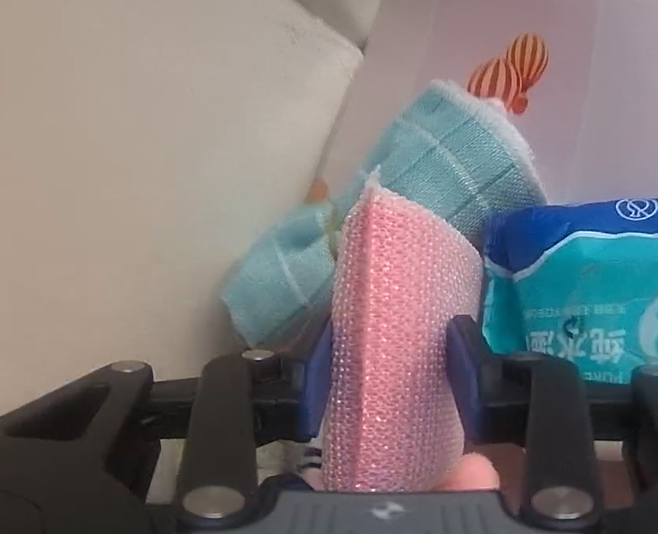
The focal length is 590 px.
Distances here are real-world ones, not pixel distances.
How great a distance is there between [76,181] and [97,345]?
3.53 inches

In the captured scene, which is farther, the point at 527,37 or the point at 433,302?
the point at 527,37

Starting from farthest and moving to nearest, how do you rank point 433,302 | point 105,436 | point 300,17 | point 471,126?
point 300,17 → point 471,126 → point 433,302 → point 105,436

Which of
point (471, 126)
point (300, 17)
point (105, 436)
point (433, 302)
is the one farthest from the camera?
point (300, 17)

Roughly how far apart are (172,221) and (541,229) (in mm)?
193

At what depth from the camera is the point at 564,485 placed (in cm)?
6.2

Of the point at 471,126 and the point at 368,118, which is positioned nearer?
the point at 471,126

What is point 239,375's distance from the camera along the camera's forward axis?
0.308 feet

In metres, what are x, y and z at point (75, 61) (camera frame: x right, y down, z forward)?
(-0.120, -0.092, 0.246)

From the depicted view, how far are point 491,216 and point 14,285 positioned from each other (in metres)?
0.23

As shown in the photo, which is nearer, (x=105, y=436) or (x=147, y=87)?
(x=105, y=436)

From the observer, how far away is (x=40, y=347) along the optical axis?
11.00 inches

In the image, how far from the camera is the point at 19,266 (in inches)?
10.22

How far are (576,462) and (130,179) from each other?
0.27 meters

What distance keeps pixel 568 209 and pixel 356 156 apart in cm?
15.5

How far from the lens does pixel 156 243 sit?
0.31 m

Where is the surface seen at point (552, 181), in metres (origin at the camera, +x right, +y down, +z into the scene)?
(0.099, -0.037, 0.249)

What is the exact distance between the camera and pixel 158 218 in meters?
0.31

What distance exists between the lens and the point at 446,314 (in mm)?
132

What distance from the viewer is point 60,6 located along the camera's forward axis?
0.760 feet

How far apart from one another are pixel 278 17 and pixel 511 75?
0.442ft

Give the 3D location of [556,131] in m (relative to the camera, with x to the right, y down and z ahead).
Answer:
(0.104, -0.061, 0.253)

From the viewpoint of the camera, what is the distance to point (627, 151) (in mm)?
227
